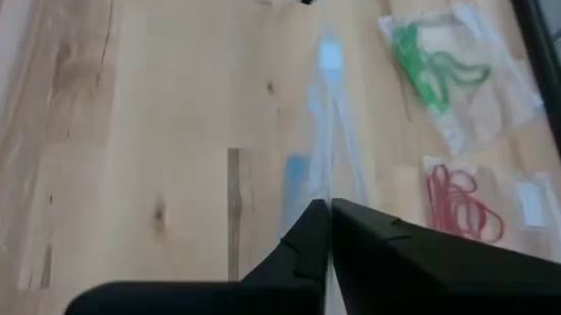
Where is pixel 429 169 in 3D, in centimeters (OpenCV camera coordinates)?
(14.2, 1.1, 30.7)

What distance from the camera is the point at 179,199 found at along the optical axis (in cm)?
25.4

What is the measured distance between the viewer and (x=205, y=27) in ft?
0.997

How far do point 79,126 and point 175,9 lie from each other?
0.134m

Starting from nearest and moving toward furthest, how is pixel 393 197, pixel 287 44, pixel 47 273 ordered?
pixel 47 273, pixel 393 197, pixel 287 44

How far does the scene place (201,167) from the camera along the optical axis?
265 mm

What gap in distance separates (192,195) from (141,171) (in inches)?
1.67

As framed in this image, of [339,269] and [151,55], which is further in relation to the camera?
[151,55]

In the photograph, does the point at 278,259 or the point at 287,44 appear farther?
the point at 287,44

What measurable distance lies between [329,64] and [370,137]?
8.2 centimetres

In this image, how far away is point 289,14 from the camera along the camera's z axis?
328 millimetres

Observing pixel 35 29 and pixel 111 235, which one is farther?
pixel 35 29

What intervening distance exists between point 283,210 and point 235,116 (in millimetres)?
90

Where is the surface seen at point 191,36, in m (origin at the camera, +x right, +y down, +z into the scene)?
(-0.080, -0.109, 0.298)

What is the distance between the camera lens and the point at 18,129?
0.807 feet

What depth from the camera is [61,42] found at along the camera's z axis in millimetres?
272

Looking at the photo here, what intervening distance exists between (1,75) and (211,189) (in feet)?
0.589

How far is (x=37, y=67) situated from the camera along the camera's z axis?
26.2 cm

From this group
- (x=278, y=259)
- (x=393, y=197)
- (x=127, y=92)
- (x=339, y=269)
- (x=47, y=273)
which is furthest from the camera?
(x=393, y=197)

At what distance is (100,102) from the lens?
0.867 ft

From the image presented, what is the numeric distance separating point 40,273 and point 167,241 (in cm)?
8.0

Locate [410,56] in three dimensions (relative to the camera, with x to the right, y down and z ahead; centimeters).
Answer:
(13.7, -10.7, 34.1)

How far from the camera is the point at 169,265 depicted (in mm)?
239
